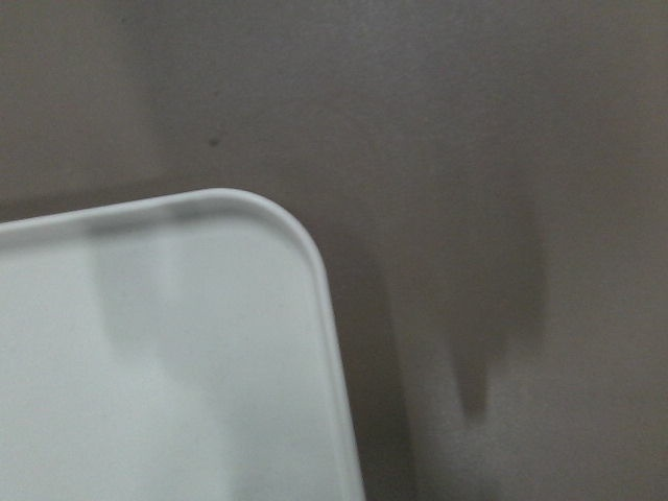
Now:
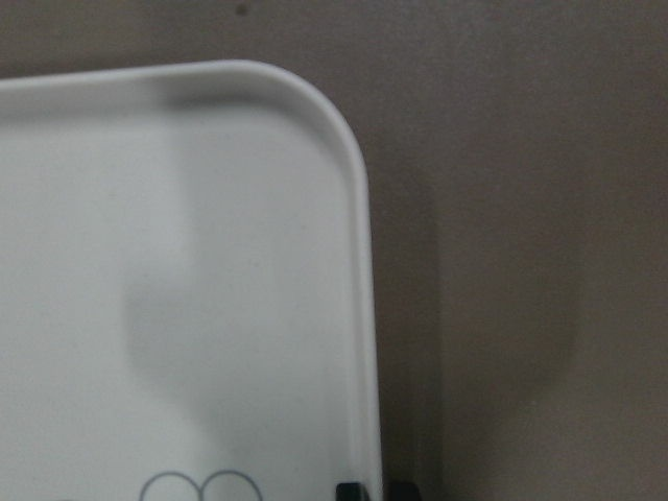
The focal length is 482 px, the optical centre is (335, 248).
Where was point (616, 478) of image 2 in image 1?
[556, 480]
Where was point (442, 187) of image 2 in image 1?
[386, 263]
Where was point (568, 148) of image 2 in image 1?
[481, 225]
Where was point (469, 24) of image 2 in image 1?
[392, 138]
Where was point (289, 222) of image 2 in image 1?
[268, 302]
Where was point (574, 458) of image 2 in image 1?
[520, 467]
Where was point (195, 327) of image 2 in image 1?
[201, 393]
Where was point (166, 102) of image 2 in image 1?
[160, 218]
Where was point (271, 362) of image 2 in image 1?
[266, 416]
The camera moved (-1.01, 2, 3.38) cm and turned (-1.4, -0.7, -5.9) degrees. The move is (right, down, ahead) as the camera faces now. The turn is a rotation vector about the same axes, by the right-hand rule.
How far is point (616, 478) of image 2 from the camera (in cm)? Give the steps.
In image 1: (556, 480)
Lens distortion: small
Corrected for the turn = (556, 480) rotated by (1.4, 0.7, 5.9) degrees = (536, 488)
Shift in x = 536 - 616 = -80 px
Pixels from centre = 536 - 335 = 201 px
Depth = (focal length * move right - pixels from centre * move ahead) / shift = (482 * (-1.01) - 201 * 3.38) / (-80) = (-486.82 - 679.38) / (-80) = -1166.2 / (-80) = 14.6 cm
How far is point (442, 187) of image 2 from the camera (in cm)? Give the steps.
In image 1: (386, 263)
Lens distortion: small
Corrected for the turn = (386, 263) rotated by (1.4, 0.7, 5.9) degrees = (391, 257)
Shift in y = 257 - 187 = 70 px
Pixels from centre = 257 - 248 = 9 px
Depth = (focal length * move down - pixels from centre * move ahead) / shift = (482 * 2 - 9 * 3.38) / 70 = (964 - 30.42) / 70 = 933.58 / 70 = 13.3 cm
